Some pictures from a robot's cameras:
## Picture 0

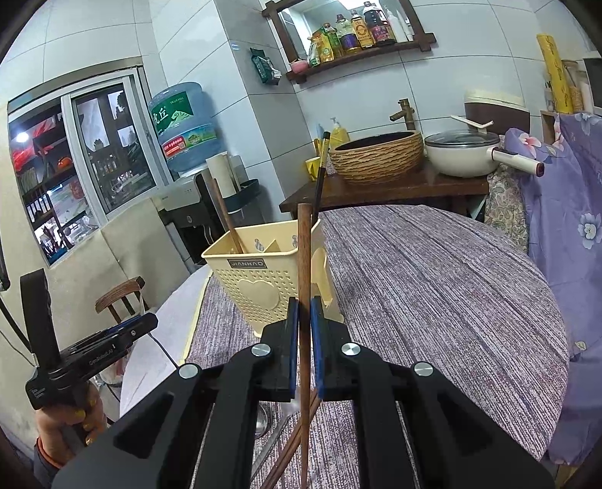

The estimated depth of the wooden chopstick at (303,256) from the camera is 11.8 centimetres.
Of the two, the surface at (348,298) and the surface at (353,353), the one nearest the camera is the surface at (353,353).
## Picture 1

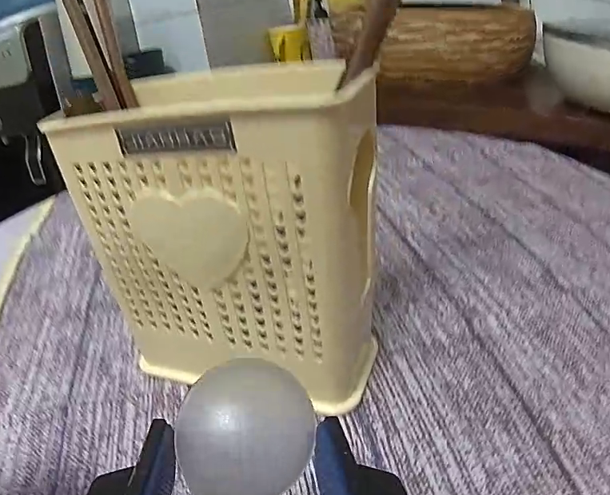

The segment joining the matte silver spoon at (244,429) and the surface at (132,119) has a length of 12.2 centimetres.
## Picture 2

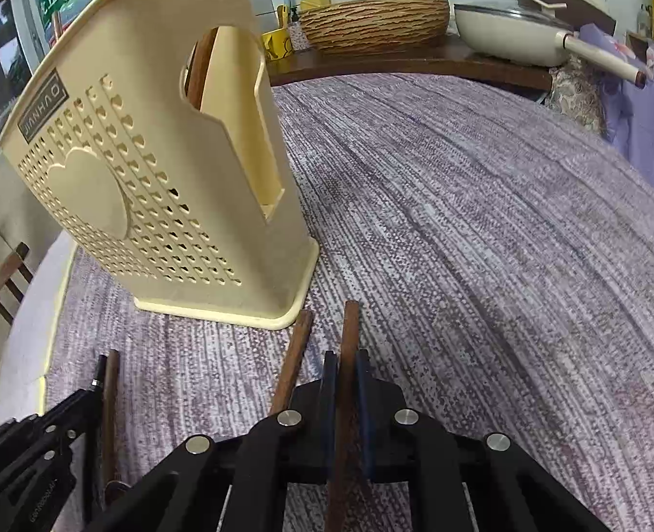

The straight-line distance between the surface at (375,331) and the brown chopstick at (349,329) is 1.2 centimetres.
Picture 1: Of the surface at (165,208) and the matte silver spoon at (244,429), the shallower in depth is the matte silver spoon at (244,429).
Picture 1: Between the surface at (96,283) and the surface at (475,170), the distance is 37.0 centimetres.
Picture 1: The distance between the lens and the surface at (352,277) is 20.0 centimetres.
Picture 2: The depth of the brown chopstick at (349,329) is 13.4 centimetres.
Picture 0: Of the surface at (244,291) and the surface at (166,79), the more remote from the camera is the surface at (166,79).
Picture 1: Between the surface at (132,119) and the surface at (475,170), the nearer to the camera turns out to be the surface at (132,119).
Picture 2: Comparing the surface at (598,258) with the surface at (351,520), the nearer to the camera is the surface at (351,520).
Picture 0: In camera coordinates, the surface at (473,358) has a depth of 18.6 centimetres.
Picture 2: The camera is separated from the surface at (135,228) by 10.6 centimetres.
